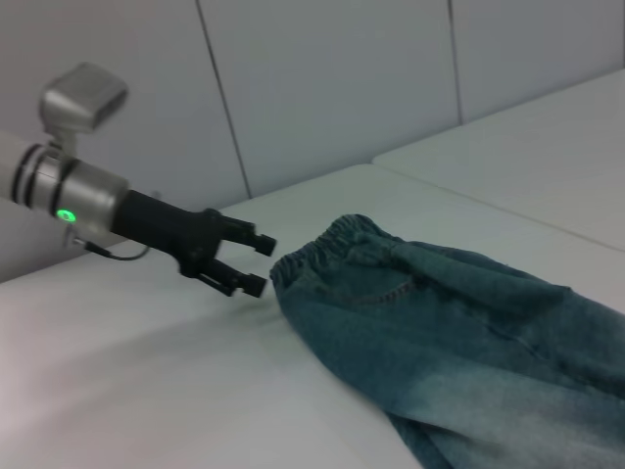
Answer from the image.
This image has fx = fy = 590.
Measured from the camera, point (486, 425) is 36.0 centimeters away.
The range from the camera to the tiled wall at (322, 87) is 85.5 centimeters.
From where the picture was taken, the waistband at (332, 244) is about 59.6 centimeters away.
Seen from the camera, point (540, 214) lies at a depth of 62.5 centimeters.
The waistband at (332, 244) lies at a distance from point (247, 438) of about 23.9 centimeters.
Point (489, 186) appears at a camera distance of 72.5 centimeters.
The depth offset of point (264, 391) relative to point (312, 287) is -9.0 centimeters.
